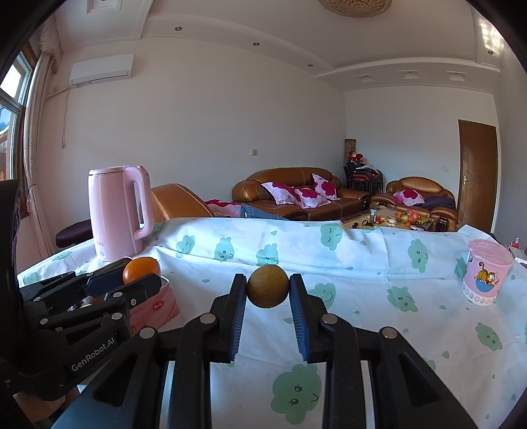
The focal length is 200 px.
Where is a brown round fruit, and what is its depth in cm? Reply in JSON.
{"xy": [267, 285], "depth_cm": 11.1}
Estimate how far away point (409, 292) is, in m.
0.246
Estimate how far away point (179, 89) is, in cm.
187.9
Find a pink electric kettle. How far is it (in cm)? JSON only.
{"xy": [118, 234], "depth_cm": 37.2}
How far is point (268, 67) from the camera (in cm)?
252.0
